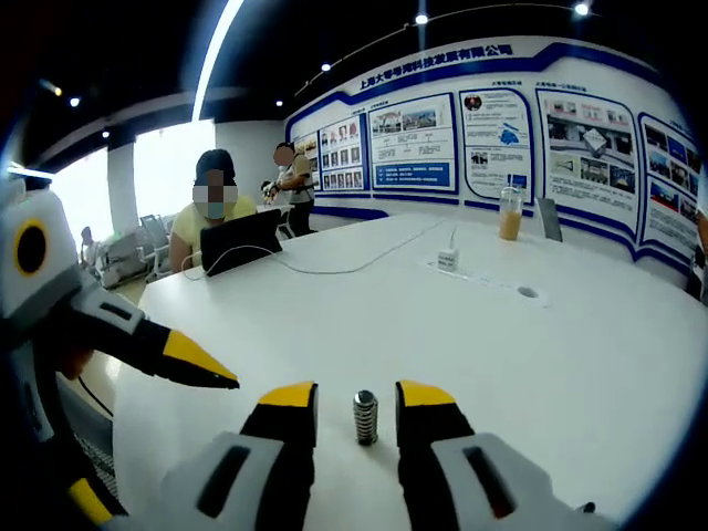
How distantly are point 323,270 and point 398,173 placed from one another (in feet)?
7.82

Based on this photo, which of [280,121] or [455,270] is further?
[280,121]

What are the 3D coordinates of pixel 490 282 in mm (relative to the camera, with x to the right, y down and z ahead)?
(242, 17, 377)

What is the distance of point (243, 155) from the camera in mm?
3739

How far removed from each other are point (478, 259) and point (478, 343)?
0.31m

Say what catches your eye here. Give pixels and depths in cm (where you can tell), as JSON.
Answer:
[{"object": "small upright spring", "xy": [365, 418], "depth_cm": 12.5}, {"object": "clear cup", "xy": [509, 211]}]

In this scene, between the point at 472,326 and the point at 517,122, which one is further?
the point at 517,122

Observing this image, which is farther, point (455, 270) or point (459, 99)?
point (459, 99)

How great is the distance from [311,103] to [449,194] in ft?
9.60

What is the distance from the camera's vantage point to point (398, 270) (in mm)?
456

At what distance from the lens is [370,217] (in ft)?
10.20

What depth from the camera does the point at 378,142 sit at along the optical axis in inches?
99.39

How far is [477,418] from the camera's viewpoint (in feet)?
0.48

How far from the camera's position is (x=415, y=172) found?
2317 mm

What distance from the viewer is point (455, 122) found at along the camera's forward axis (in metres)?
1.74

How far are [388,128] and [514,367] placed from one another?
280.5 centimetres

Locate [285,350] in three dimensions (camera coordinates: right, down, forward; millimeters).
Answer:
(-83, 88, 249)

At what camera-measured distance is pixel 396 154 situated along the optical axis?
2407 mm
